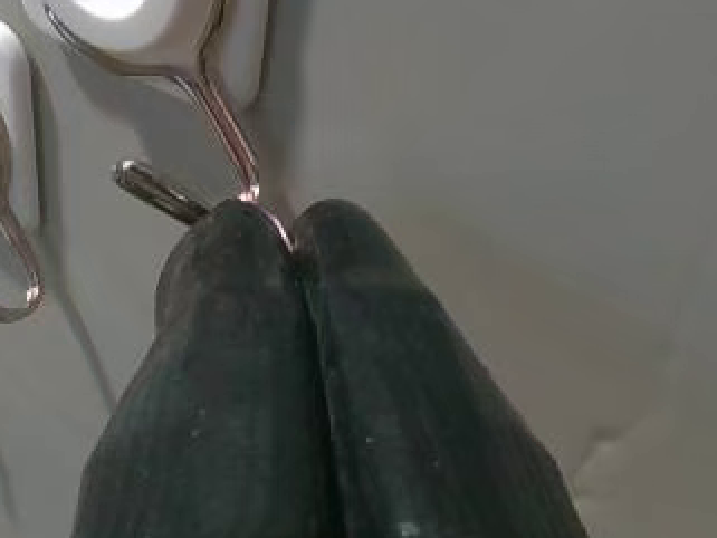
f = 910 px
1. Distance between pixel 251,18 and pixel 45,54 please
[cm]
4.7
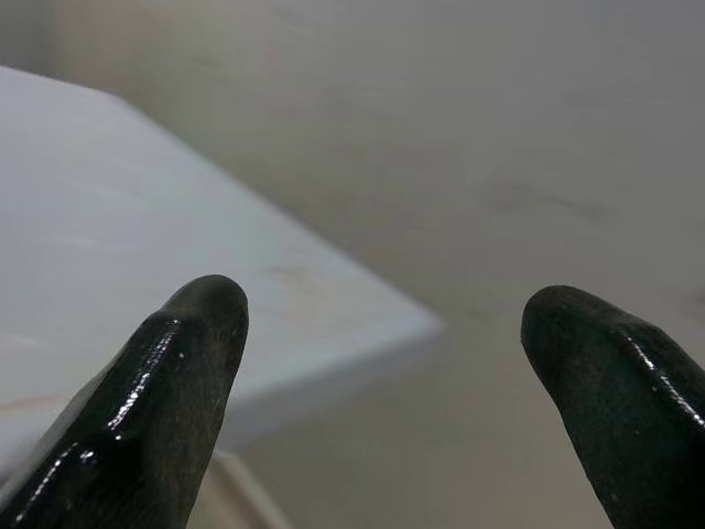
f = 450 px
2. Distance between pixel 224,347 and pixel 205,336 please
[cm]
1.1
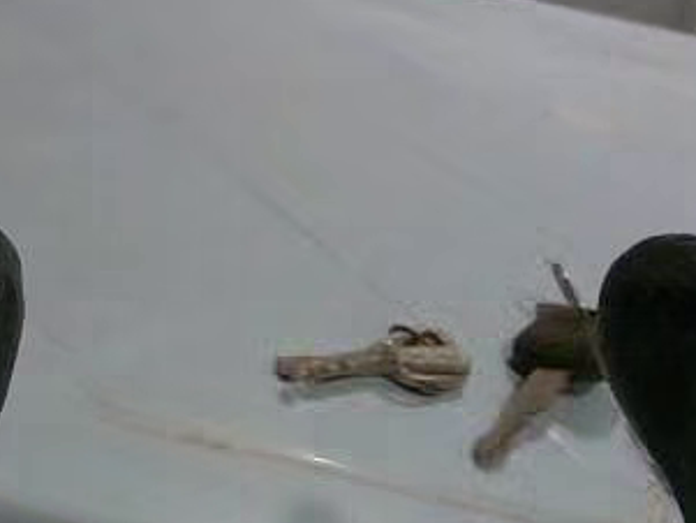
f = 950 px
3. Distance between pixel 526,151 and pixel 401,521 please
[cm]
31.0
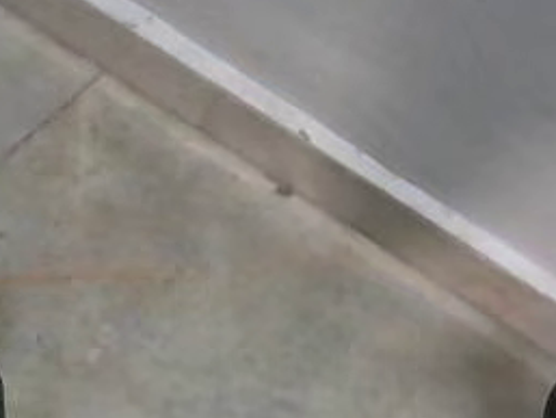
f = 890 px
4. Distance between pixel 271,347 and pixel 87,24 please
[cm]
29.4
